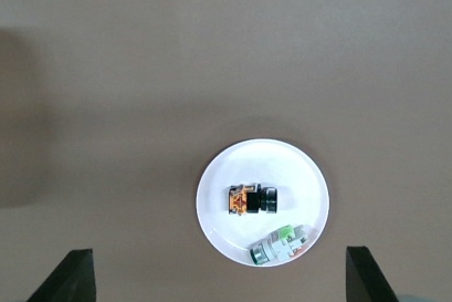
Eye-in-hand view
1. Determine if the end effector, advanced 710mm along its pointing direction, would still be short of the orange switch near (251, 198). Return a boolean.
false
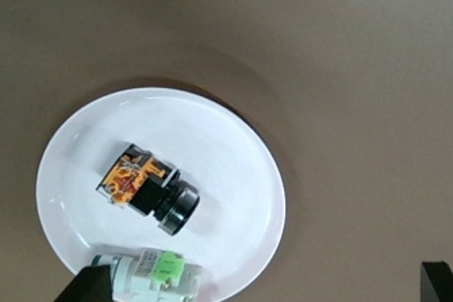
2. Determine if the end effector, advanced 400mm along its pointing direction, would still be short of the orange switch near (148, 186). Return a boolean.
false
